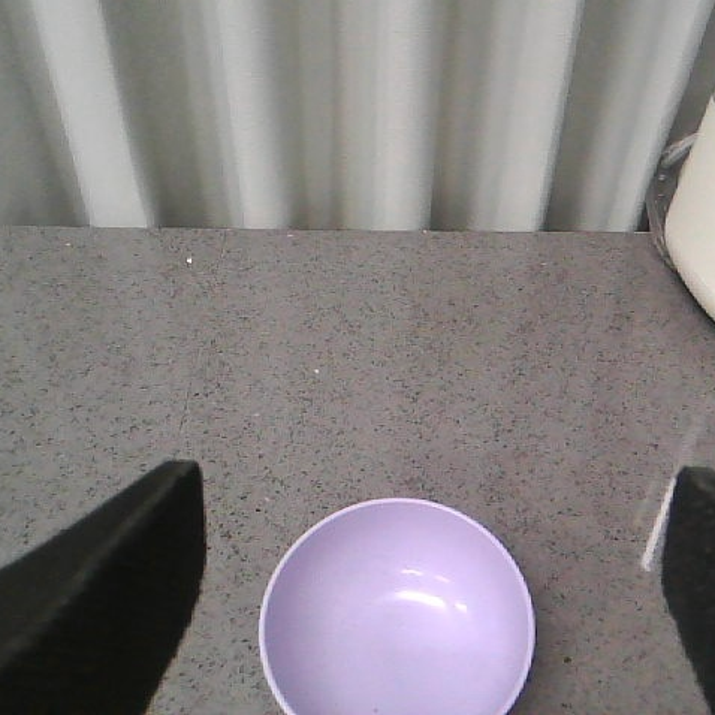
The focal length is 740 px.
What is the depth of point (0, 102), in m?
0.643
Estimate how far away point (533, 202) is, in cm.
72.5
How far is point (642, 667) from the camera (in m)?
0.417
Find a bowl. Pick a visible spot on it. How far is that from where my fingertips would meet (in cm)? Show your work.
Where the fingertips would meet: at (442, 520), depth ~ 12.0 cm
Bowl: at (398, 609), depth ~ 41.3 cm
Forward = object depth - fingertip depth = 41.3 - 12.0 = 29.3 cm
Right of the fingertips ~ -2.4 cm
Down from the fingertips ~ 12.2 cm
Total distance = sqrt(forward**2 + right**2 + down**2) = sqrt(29.3**2 + (-2.4)**2 + 12.2**2) = 31.8 cm
